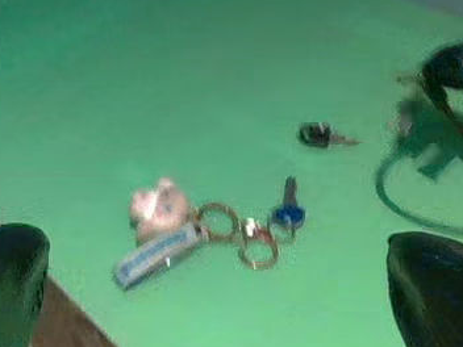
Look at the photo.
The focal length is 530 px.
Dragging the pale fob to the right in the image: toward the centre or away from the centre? toward the centre
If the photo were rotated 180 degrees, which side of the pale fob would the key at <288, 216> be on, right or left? left
